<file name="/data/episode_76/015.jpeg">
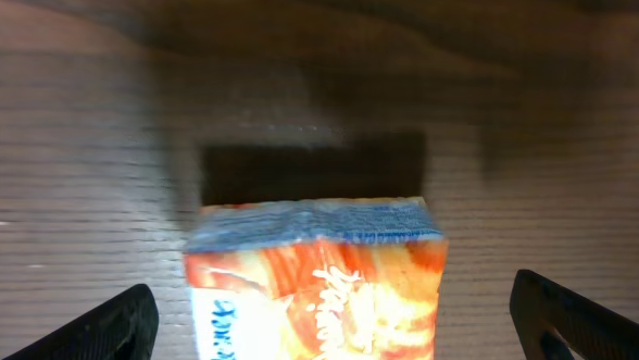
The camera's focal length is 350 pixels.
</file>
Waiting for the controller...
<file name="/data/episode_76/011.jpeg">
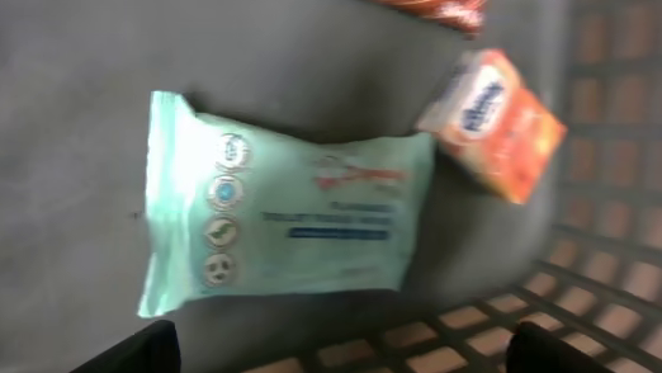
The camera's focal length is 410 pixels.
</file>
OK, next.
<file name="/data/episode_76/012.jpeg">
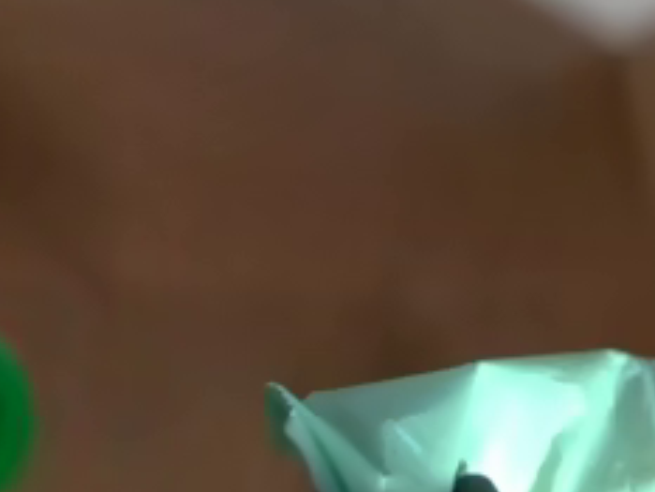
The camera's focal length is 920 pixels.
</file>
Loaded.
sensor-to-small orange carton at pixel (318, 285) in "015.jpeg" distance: 9 centimeters
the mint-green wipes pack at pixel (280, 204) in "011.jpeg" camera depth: 18 centimeters
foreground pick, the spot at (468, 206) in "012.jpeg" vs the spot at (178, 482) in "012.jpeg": the spot at (178, 482) in "012.jpeg"
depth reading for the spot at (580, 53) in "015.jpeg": 11 centimeters
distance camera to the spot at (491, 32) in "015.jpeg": 10 centimeters
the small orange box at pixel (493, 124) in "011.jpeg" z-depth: 20 centimeters
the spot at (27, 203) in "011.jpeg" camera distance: 15 centimeters
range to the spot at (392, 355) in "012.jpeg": 63 centimeters
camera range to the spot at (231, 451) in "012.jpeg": 51 centimeters
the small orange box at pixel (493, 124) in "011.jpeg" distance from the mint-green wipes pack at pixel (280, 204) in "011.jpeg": 11 centimeters
